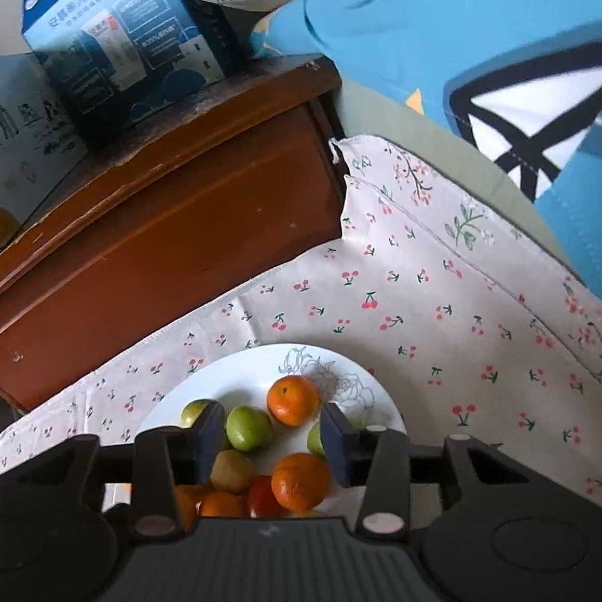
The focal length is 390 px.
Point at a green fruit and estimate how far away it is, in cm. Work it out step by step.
Pixel: (248, 429)
Opposite edges: (240, 406), (257, 450)
Apparent size = √((257 - 240)² + (450 - 406)²) = 47 px
Actual size ≈ 3.0 cm
Depth = focal length · actual size / apparent size = 390 · 3.0 / 47 = 24.9 cm
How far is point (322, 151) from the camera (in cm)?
31.3
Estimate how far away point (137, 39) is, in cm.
36.8
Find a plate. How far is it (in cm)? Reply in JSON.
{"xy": [252, 366], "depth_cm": 28.6}
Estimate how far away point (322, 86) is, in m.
0.264
